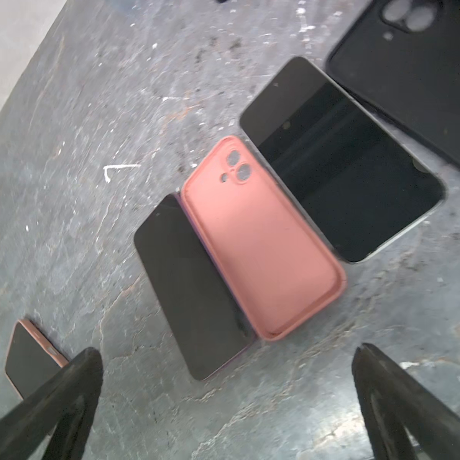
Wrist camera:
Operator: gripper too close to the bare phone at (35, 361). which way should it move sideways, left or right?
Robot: right
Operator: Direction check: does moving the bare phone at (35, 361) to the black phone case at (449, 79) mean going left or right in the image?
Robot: right
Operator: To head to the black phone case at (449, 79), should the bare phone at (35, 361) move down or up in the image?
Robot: up
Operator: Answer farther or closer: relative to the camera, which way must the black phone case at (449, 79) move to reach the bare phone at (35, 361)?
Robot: farther
